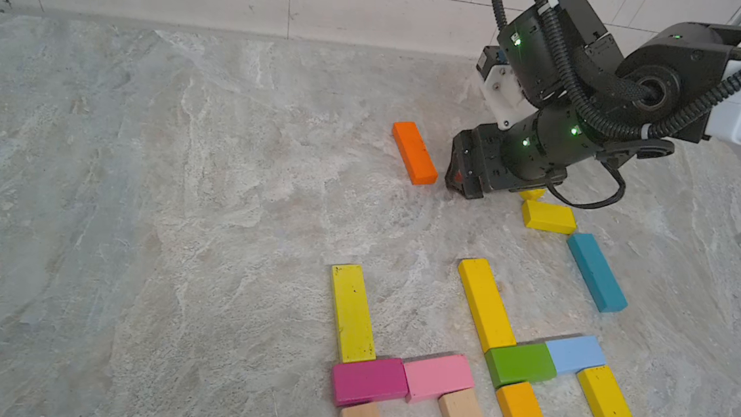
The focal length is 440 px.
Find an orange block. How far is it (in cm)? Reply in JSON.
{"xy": [406, 136], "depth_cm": 53.5}
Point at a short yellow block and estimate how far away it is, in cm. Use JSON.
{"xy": [485, 302], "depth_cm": 42.5}
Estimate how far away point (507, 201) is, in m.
0.53
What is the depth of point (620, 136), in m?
0.34
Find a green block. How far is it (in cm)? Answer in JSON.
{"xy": [520, 362], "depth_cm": 39.9}
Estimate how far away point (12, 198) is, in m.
0.38
